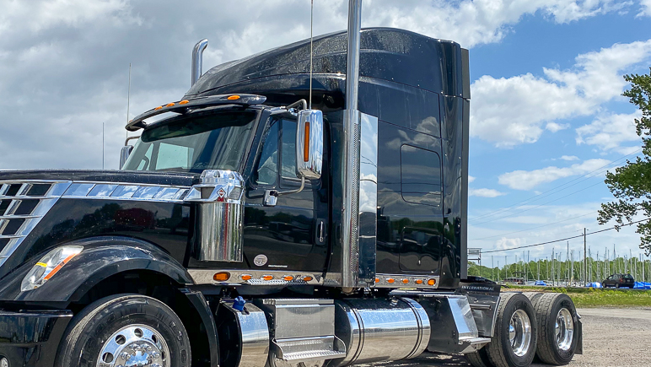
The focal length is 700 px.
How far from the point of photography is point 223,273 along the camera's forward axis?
6.27m

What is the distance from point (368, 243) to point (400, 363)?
313cm

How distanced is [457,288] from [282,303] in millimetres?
3193

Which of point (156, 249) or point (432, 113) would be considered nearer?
point (156, 249)

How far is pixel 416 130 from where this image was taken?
27.6 ft

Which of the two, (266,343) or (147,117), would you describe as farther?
(147,117)

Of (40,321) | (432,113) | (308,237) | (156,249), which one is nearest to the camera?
(40,321)

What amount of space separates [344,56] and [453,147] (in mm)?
2068

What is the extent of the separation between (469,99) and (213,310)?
4.72 metres

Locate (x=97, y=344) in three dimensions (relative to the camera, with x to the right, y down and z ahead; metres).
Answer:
(-1.61, 1.13, 4.85)

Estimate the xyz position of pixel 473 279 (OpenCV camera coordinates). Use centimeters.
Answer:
(198, 129, 945)

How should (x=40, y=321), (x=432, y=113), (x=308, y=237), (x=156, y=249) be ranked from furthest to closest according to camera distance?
1. (x=432, y=113)
2. (x=308, y=237)
3. (x=156, y=249)
4. (x=40, y=321)

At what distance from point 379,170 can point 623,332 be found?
9706 millimetres

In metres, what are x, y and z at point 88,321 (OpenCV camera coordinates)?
(-1.66, 0.97, 4.85)

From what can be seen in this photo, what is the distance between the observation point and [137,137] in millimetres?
7795

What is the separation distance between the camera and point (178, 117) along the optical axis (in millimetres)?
7175

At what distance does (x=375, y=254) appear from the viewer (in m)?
7.64

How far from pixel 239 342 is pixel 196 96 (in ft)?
11.5

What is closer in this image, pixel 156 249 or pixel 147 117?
pixel 156 249

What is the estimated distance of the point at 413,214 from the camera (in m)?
8.28

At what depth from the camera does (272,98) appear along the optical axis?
7.64 metres

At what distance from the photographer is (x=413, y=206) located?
327 inches

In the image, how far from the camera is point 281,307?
6.56 metres
